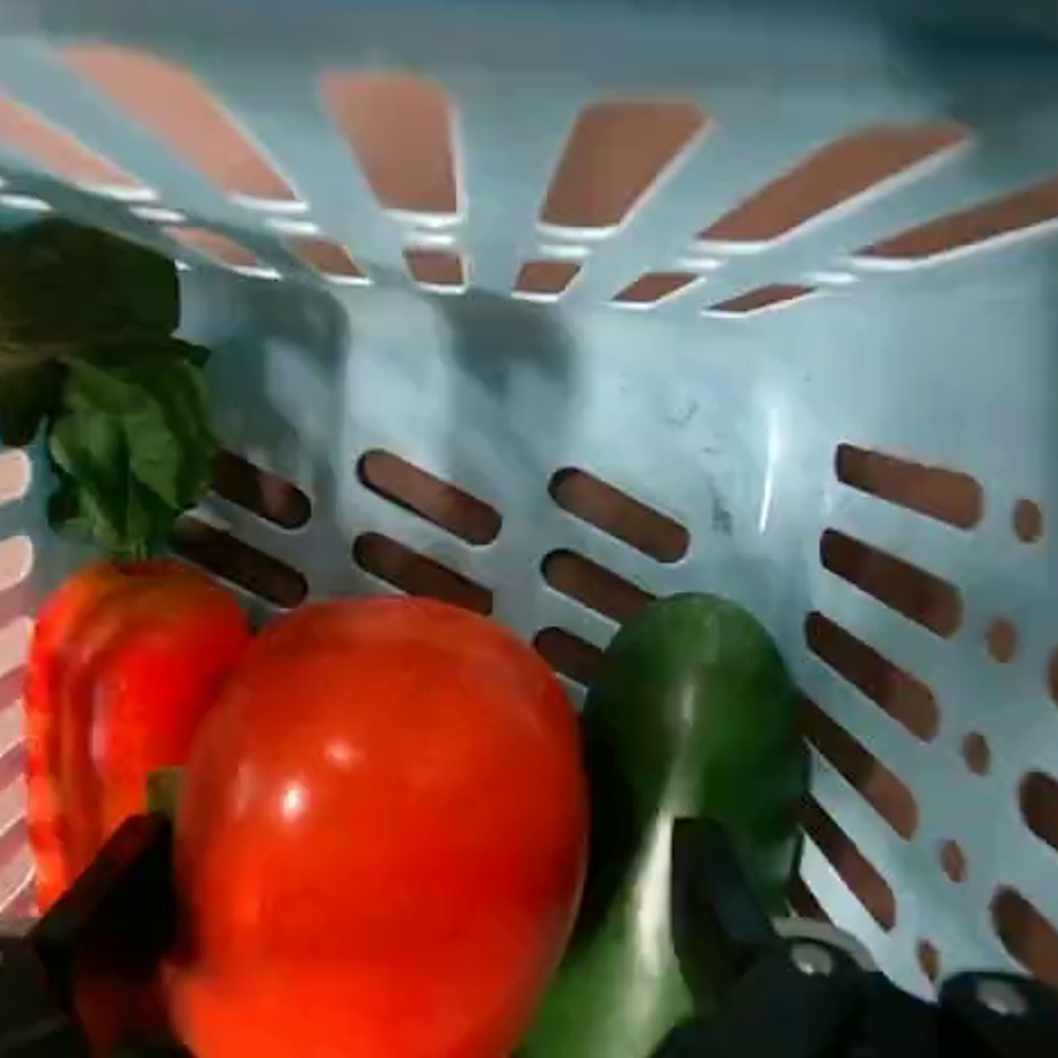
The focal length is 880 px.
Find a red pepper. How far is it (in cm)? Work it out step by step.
Position in the image: (110, 675)
Endpoints: (29, 835), (180, 560)
Size in the image = sqrt((180 - 29)^2 + (835 - 560)^2) = 314 px
Actual size: about 6.0 cm
Depth = focal length * actual size / size in the image = 880 * 6.0 / 314 = 16.8 cm
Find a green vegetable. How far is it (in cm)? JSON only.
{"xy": [693, 743], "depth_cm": 16.2}
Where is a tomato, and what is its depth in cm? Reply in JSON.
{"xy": [373, 836], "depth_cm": 12.6}
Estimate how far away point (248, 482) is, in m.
0.187
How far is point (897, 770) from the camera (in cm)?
14.0
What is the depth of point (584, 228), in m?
0.096
